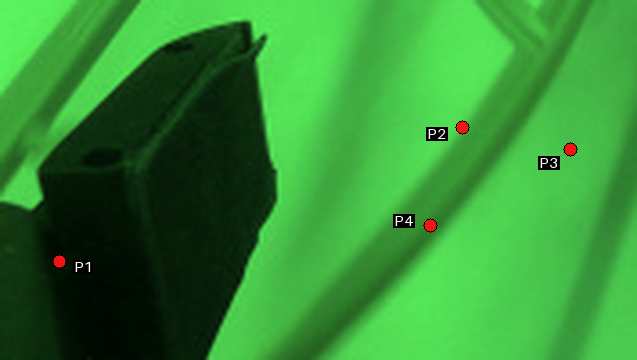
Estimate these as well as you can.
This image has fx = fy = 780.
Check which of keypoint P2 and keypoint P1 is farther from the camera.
keypoint P2

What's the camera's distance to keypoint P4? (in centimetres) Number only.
26.2

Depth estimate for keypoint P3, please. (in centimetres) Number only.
26.2

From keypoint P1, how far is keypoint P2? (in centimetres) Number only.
20.4

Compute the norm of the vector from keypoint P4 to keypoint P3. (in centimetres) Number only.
5.6

